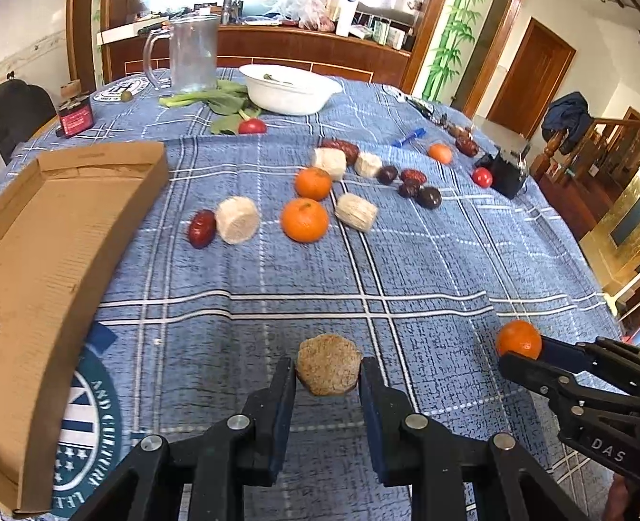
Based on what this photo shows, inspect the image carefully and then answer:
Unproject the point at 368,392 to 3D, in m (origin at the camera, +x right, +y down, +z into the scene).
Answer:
(0.017, 0.045, 0.092)

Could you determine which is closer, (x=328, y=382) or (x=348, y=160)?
(x=328, y=382)

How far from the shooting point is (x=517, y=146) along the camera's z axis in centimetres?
319.5

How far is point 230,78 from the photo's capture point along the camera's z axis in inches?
18.77

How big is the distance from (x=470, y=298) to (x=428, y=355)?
0.243 ft

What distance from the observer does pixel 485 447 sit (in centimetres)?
6.1

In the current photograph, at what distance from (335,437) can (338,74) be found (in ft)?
3.321

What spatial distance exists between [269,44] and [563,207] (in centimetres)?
271.0

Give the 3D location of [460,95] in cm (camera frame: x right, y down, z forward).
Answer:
(53.6, -65.5, 91.3)

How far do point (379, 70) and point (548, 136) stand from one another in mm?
2757

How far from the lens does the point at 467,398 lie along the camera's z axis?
162mm

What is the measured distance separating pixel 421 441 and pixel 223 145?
0.325 metres

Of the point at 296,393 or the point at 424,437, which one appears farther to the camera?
the point at 296,393

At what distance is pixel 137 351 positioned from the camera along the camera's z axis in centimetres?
14.8

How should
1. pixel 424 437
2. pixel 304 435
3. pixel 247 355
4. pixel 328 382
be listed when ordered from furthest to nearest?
pixel 247 355, pixel 304 435, pixel 328 382, pixel 424 437

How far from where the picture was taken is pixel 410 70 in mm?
812

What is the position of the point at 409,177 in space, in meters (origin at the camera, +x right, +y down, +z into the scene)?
(0.100, -0.094, 0.310)

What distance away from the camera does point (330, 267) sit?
217mm

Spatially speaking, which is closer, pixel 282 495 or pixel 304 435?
pixel 282 495

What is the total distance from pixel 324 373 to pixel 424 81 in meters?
1.182

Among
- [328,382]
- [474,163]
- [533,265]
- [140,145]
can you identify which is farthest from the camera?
[474,163]

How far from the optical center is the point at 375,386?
0.093 m

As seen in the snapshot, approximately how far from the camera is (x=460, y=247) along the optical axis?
0.263 m
